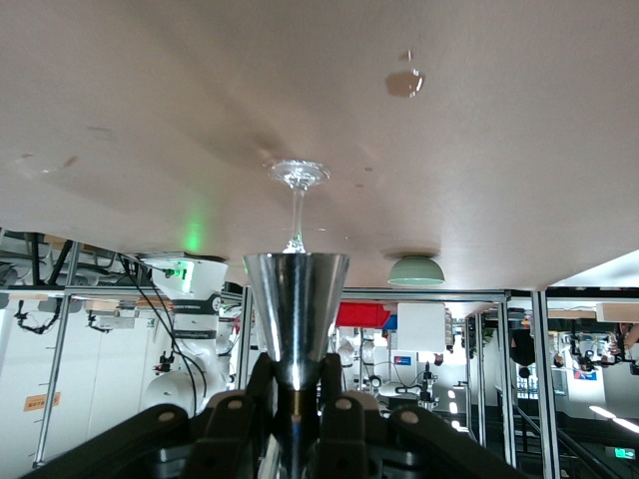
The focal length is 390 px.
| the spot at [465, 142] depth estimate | 351 mm. |
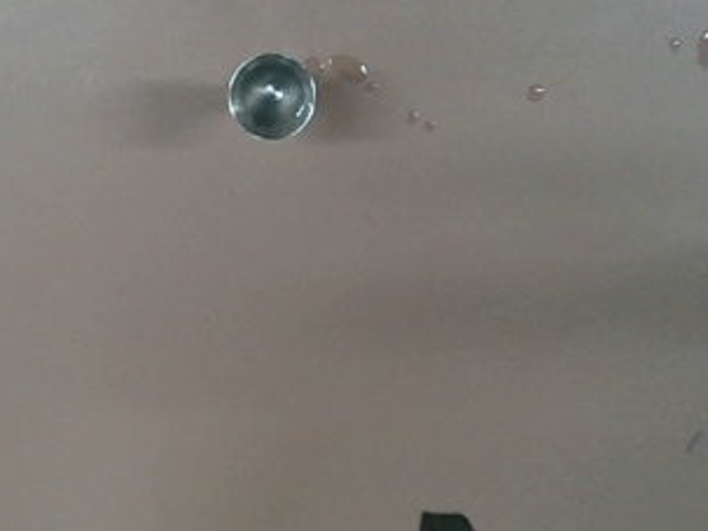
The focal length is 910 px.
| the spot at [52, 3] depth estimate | 571 mm. |
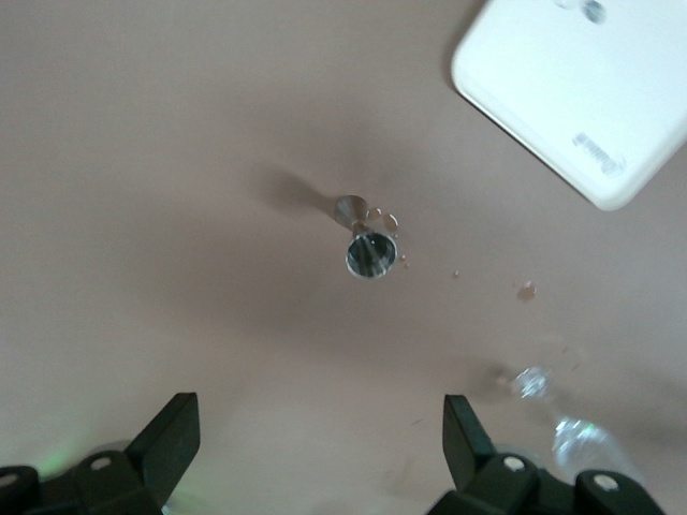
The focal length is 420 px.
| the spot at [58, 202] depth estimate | 420 mm. |
